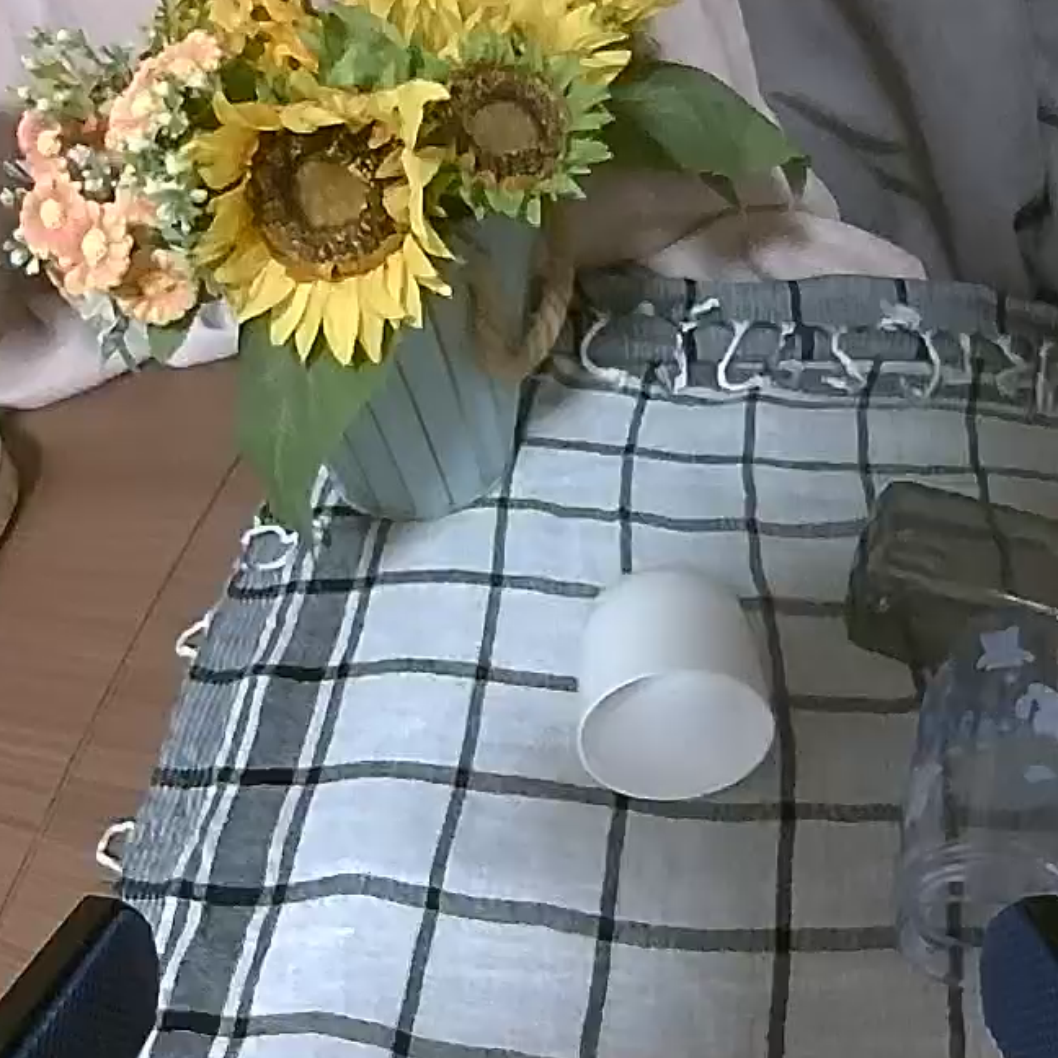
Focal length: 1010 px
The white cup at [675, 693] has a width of 6.2 cm.
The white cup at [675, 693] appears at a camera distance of 33.1 cm.
